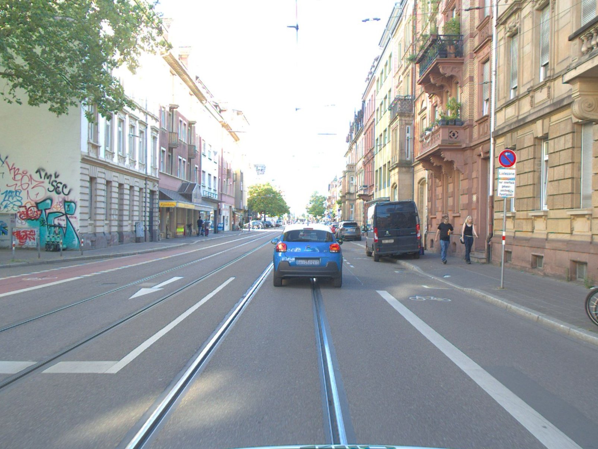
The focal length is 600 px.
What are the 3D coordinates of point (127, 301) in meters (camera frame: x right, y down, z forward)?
(-3.32, 1.41, 11.78)

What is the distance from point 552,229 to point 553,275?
1.25 meters

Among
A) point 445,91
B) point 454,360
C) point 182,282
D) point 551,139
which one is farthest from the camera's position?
point 445,91

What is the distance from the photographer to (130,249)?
1287 inches

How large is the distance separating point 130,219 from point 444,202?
20280 mm

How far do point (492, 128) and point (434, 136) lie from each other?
5.53 m

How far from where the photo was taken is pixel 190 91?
56983mm

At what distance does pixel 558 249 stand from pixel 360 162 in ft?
198

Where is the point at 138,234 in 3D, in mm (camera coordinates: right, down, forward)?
(-10432, 635, 39552)

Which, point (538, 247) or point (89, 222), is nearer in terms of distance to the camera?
point (538, 247)

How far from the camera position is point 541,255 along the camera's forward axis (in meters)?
18.0

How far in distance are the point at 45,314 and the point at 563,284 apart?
1154 centimetres

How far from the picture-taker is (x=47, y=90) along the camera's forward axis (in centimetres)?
2523

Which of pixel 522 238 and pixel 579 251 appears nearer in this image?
pixel 579 251

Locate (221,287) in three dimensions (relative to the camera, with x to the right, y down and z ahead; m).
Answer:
(-1.84, 1.42, 14.34)

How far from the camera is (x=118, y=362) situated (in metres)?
6.73

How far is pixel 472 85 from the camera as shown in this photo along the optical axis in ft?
82.3

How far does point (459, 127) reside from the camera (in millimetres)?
25713

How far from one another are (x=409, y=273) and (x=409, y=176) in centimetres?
1980

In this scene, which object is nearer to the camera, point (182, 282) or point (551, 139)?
point (182, 282)

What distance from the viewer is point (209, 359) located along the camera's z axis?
23.1 ft

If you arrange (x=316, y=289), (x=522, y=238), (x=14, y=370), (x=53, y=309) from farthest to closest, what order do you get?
(x=522, y=238) → (x=316, y=289) → (x=53, y=309) → (x=14, y=370)

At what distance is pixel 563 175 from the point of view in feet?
53.0
